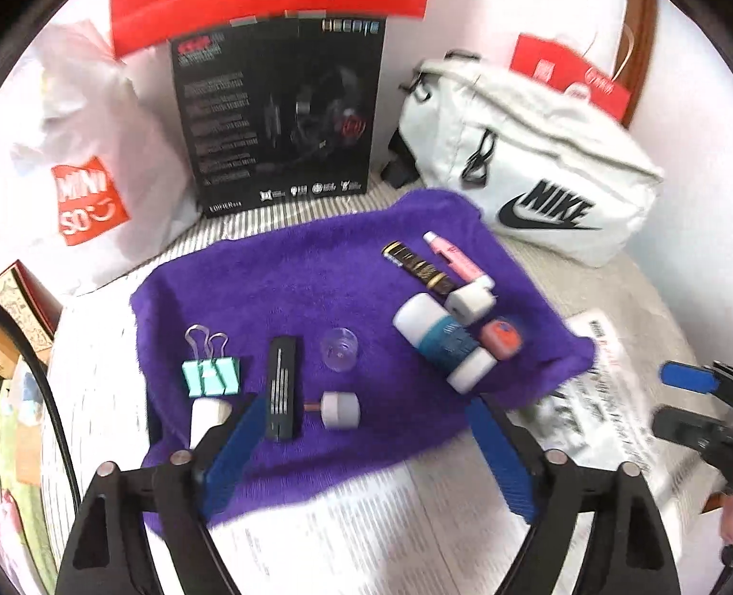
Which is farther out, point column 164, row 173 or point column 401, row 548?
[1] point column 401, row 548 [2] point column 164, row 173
2
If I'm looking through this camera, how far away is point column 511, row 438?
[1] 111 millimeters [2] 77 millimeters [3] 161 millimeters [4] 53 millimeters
2
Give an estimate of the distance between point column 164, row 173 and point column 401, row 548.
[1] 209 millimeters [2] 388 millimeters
2
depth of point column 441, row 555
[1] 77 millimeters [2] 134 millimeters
2
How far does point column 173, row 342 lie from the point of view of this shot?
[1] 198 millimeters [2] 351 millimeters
1
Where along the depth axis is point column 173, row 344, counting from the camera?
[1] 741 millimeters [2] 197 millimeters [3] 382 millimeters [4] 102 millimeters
2
